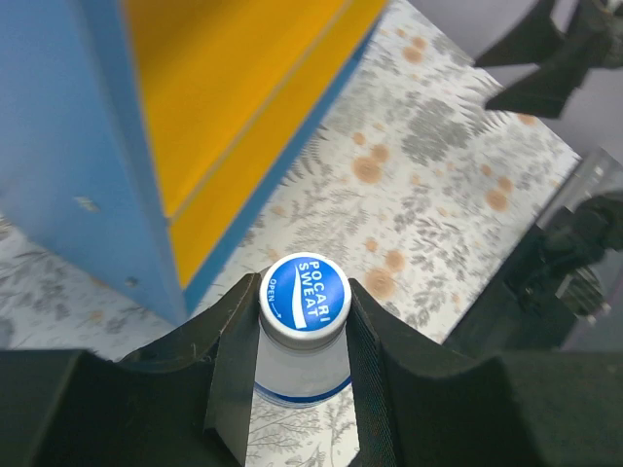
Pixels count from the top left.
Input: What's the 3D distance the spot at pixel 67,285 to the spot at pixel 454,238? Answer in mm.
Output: about 498 millimetres
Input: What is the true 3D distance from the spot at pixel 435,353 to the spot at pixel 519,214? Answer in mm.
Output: about 619 millimetres
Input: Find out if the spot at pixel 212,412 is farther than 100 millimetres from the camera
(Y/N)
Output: N
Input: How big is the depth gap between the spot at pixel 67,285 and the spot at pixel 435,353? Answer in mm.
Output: about 333 millimetres
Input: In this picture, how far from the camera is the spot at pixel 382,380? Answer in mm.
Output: about 68 millimetres
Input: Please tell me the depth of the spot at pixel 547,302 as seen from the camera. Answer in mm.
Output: about 548 millimetres
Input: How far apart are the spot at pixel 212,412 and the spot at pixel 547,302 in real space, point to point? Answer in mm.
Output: about 608 millimetres
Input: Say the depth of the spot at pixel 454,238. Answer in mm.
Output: about 554 millimetres
